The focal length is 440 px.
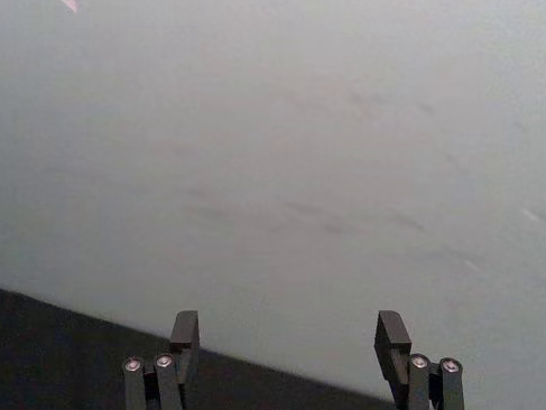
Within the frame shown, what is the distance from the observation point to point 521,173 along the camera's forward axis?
13.57 inches

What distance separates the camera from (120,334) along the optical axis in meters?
0.506

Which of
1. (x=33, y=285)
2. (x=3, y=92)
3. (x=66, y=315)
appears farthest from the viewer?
(x=33, y=285)

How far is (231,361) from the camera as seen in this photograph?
473mm

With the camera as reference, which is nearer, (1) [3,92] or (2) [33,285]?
(1) [3,92]

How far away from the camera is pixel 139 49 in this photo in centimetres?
42.1

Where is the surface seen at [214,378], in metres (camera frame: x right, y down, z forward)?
(-0.059, 0.174, 0.450)

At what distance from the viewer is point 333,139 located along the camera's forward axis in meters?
0.385

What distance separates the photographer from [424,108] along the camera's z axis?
35.3 cm

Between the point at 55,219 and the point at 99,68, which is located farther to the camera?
the point at 55,219

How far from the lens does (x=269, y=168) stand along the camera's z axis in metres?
0.414

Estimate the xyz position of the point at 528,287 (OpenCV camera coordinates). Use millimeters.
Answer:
(212, 68, 370)

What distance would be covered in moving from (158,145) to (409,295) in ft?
0.928

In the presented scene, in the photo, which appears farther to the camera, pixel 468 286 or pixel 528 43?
pixel 468 286

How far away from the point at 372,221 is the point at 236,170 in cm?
13.7

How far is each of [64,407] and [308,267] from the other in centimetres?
25.9

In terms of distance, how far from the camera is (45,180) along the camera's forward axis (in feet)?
1.680

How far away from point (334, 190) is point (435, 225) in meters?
0.091

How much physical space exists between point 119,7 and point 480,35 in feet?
1.059

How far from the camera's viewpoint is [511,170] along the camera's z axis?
347 millimetres

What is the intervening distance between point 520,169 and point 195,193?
0.292m

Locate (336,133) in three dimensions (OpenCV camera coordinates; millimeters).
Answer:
(55, -62, 383)

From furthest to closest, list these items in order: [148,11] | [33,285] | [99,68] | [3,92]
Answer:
1. [33,285]
2. [3,92]
3. [99,68]
4. [148,11]
